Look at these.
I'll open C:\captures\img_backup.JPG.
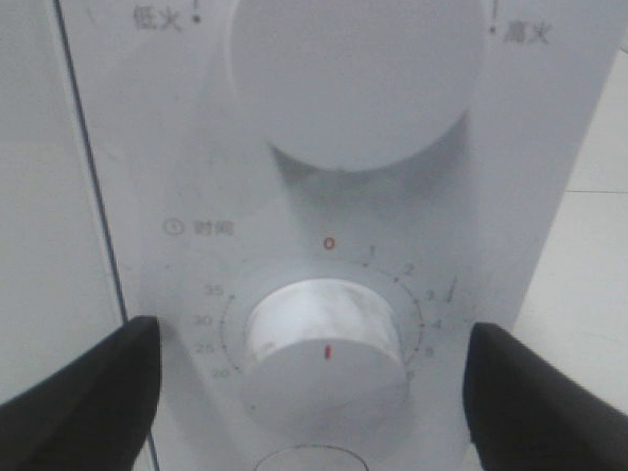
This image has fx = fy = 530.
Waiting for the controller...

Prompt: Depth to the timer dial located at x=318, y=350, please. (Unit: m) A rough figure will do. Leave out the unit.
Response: 0.11

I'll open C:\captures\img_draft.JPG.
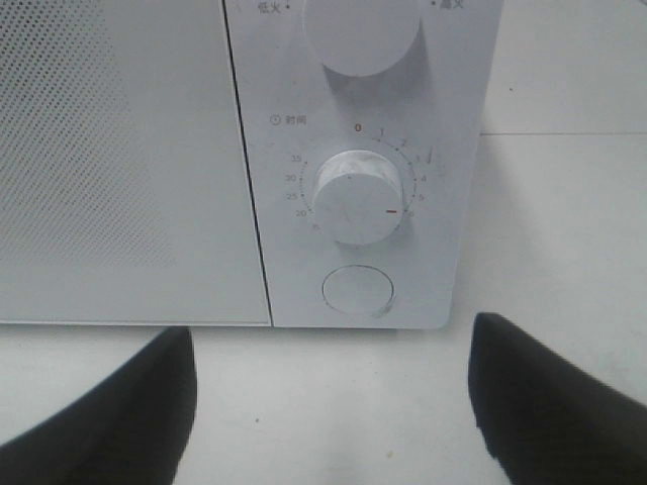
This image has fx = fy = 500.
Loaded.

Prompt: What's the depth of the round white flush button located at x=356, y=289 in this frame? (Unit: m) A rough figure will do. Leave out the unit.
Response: 0.25

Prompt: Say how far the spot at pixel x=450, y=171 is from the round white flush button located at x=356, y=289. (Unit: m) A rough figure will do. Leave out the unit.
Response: 0.08

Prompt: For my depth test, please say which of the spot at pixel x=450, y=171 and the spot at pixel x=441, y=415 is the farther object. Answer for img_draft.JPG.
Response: spot at pixel x=441, y=415

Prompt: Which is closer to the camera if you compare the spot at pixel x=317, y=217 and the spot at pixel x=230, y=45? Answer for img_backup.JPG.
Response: spot at pixel x=230, y=45

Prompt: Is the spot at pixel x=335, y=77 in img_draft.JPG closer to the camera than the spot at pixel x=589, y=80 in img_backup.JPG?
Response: No.

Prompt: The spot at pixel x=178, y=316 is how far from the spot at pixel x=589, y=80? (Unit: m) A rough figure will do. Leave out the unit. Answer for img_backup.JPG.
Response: 0.10

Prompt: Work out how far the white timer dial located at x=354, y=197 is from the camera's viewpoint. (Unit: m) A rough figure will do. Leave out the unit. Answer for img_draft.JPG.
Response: 0.20

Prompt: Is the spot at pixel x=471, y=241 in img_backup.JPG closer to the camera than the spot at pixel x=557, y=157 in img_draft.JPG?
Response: Yes.

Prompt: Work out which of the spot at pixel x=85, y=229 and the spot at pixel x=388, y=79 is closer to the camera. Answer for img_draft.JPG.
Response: spot at pixel x=388, y=79

